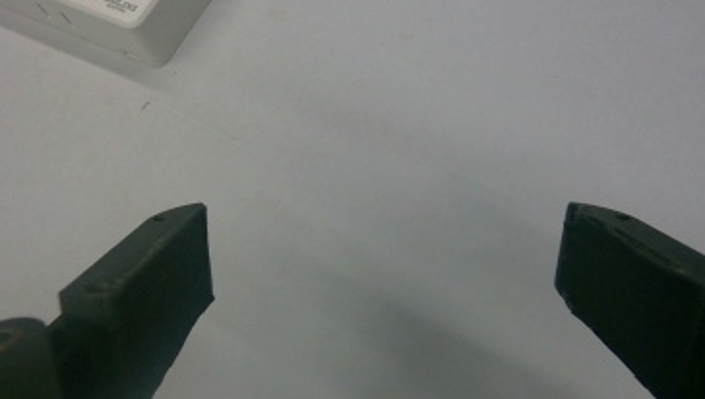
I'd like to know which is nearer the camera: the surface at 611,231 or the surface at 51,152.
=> the surface at 611,231
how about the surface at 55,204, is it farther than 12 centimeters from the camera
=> yes
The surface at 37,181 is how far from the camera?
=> 16.2 centimeters
